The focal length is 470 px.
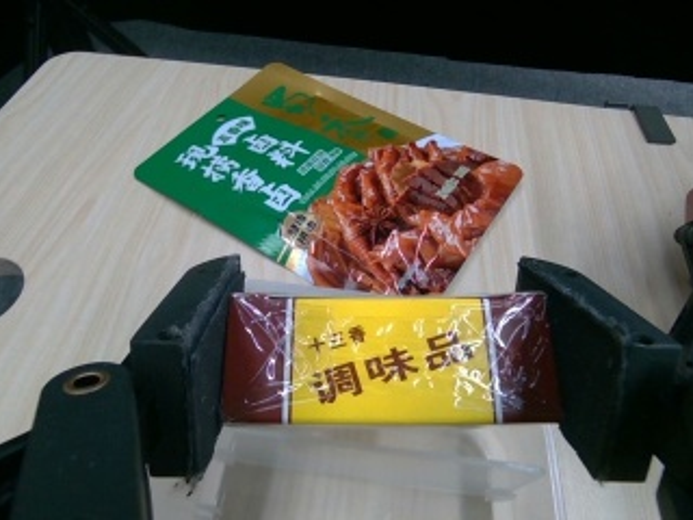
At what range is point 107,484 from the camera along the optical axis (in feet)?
0.160

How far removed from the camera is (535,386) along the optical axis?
3.35 inches

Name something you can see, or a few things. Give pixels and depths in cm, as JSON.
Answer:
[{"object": "yellow-and-maroon seasoning packet", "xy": [393, 360], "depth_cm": 8.6}]

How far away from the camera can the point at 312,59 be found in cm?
159.2

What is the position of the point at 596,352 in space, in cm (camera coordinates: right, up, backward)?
(4.0, -1.5, -7.5)

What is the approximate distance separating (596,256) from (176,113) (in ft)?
1.045

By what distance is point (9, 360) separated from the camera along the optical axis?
0.789 feet

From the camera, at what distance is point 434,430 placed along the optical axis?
0.233 m

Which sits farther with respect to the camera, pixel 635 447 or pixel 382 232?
pixel 382 232

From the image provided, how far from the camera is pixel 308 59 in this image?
1.590 metres

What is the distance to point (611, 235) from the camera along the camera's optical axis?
0.311 metres

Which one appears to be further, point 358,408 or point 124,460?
point 358,408

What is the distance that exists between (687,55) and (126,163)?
1753mm

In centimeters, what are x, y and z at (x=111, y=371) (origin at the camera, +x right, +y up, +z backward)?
(-3.4, -1.6, -6.7)

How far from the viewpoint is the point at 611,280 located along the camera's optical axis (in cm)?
28.9

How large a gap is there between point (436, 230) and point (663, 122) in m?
0.239

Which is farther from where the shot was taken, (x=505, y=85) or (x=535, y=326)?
(x=505, y=85)

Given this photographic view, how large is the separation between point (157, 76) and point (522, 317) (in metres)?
0.396
